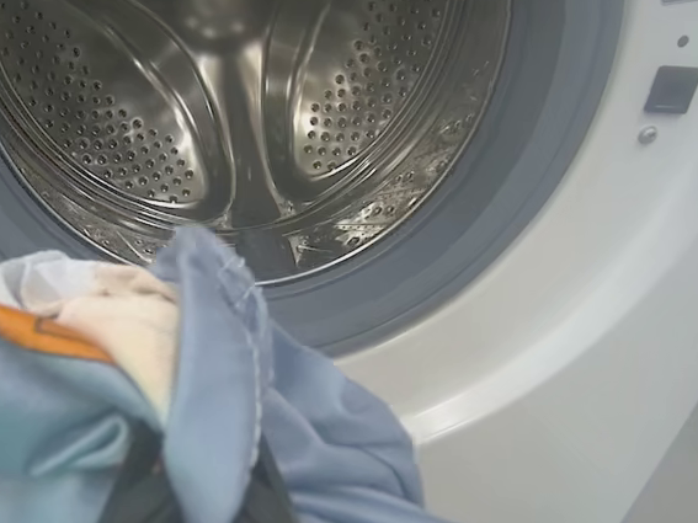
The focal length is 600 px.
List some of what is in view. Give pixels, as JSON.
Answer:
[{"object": "steel drum", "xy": [216, 75]}]

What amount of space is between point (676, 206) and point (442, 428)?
6.99 inches

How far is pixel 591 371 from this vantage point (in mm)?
400

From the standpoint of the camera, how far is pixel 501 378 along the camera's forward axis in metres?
0.394

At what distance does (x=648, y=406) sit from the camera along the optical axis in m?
0.427

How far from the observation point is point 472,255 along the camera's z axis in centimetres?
35.9

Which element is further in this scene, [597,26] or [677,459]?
[677,459]

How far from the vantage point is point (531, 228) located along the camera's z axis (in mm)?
363

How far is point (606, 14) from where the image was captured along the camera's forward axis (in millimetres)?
311

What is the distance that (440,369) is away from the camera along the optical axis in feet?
1.299

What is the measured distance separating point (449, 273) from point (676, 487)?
54.7 centimetres

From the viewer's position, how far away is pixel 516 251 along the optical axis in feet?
1.206

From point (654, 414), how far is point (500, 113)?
0.744ft

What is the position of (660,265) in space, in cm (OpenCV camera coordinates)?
(16.4, 0.4, 37.0)

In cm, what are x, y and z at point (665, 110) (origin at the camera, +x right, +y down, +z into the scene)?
(15.1, -7.3, 34.3)

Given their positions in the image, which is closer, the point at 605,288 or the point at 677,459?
the point at 605,288

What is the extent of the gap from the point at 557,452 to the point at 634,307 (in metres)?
0.117

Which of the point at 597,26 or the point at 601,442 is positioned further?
the point at 601,442
